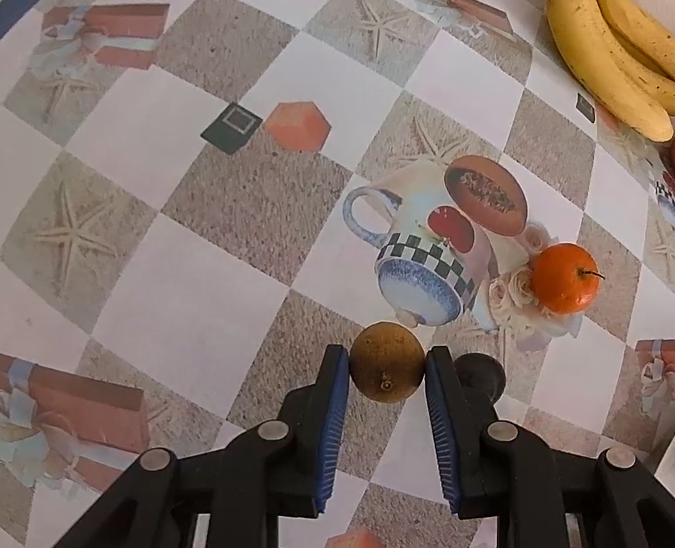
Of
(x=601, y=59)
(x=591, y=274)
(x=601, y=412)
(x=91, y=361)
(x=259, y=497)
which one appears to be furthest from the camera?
(x=601, y=59)

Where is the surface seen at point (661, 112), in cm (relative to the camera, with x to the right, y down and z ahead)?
(25.6, -12.7, 21.5)

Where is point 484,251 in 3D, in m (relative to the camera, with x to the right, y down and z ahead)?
(0.073, -0.011, 0.187)

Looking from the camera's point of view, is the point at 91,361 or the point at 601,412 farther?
the point at 601,412

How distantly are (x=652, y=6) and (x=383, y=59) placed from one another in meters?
0.314

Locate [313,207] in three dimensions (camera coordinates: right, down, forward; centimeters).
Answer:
(-1.1, -2.9, 17.2)

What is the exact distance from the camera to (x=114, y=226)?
15.1cm

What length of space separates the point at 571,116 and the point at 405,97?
130 millimetres

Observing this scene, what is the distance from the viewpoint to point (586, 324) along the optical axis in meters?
0.194

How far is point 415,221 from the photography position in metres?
0.182

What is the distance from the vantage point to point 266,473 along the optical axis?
0.227 feet

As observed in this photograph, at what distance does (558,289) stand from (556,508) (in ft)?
0.462

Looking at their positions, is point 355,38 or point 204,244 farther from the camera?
point 355,38

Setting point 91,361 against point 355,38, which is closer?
point 91,361

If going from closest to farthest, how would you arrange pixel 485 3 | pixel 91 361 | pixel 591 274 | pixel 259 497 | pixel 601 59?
pixel 259 497 → pixel 91 361 → pixel 591 274 → pixel 601 59 → pixel 485 3

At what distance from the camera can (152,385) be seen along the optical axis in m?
0.143

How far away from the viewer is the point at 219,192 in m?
0.164

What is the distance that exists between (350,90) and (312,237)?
3.22 inches

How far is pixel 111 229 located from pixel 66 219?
0.084ft

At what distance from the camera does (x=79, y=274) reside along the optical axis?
14.4 centimetres

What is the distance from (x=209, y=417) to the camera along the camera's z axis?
14.6 cm

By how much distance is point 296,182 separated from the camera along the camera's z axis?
0.567 feet

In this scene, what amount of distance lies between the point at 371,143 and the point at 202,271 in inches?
3.91
